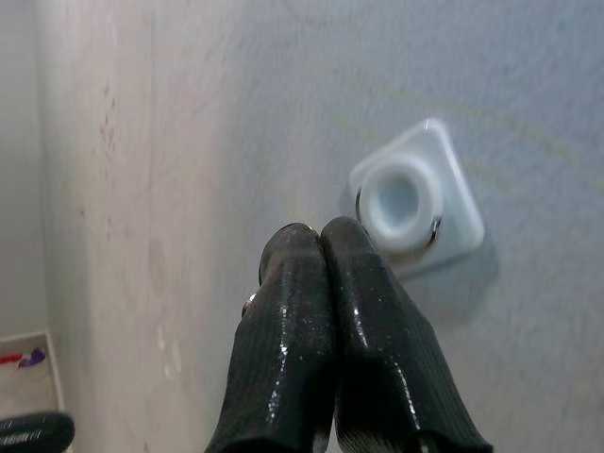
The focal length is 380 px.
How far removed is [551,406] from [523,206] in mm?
47

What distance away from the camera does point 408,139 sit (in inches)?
4.62

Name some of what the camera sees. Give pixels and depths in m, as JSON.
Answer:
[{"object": "white square hook plate", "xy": [415, 203], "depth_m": 0.113}]

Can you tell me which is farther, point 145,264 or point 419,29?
point 145,264

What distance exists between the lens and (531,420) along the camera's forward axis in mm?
93

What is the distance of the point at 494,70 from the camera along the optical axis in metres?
0.097

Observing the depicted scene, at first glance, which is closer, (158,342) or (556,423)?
(556,423)

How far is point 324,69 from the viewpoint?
0.490ft

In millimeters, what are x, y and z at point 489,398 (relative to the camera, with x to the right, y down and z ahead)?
(50, 47, 101)

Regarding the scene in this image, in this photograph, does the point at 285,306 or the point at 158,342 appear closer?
the point at 285,306

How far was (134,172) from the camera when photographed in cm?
39.1

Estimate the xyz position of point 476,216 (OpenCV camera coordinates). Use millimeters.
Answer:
(47, -2, 104)

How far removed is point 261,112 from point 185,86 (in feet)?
0.354

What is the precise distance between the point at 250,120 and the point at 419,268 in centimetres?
12.2

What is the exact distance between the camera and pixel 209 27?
23.1 cm

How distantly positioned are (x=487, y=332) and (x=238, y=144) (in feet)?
0.500

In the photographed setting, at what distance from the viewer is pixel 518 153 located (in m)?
0.094

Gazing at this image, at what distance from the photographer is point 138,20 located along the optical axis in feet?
1.180
